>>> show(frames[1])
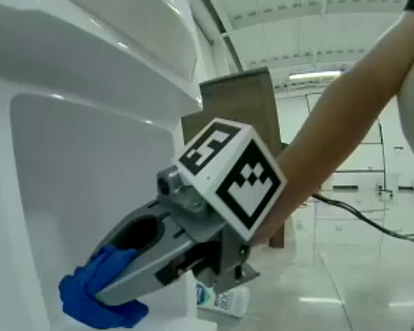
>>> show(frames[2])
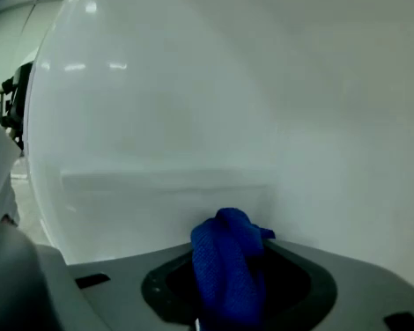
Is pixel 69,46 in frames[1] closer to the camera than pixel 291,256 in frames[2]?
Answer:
Nope
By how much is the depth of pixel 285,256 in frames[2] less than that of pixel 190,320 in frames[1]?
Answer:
0.231 m
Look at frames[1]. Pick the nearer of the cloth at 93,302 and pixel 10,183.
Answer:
Pixel 10,183
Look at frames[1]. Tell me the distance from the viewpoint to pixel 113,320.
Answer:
0.133 m
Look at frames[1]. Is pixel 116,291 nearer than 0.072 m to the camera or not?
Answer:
Nope
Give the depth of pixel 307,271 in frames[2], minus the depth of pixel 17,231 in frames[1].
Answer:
-0.044 m
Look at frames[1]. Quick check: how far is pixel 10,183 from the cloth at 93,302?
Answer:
0.111 m
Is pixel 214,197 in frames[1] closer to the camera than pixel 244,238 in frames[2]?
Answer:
Nope
